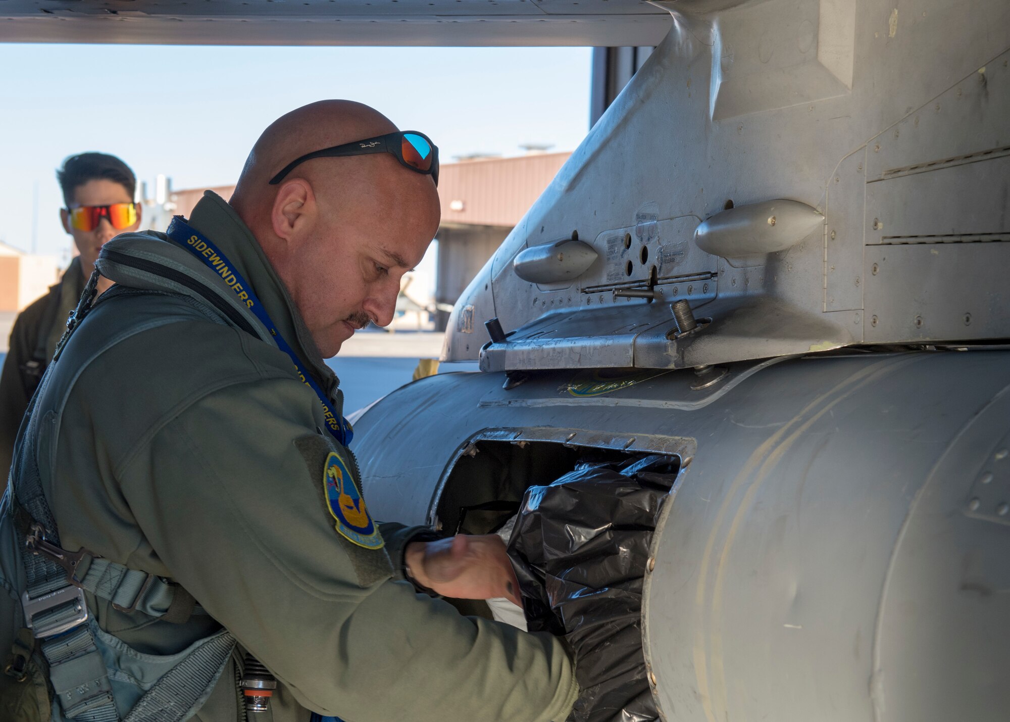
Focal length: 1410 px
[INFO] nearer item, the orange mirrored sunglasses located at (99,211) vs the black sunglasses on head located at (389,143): the black sunglasses on head
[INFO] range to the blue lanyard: 1.34 m
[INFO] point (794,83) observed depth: 1.53 m
